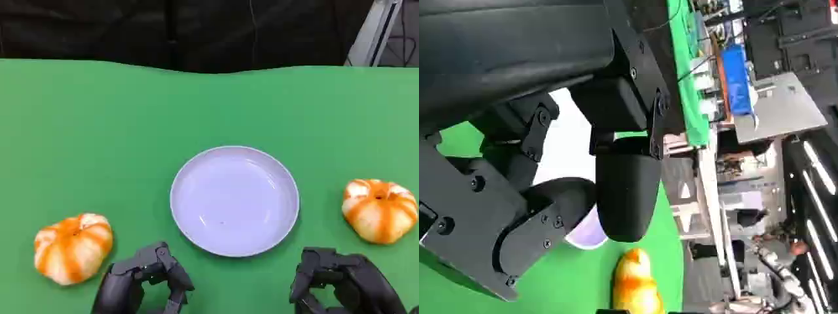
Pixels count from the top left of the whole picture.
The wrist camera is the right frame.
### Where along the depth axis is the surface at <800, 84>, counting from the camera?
about 63.6 inches

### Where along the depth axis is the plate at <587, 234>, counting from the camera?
about 12.4 inches

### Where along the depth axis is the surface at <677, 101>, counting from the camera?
about 43.1 inches

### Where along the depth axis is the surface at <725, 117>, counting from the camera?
about 49.5 inches

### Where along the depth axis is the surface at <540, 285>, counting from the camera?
about 9.9 inches

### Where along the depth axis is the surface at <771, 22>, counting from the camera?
about 86.9 inches

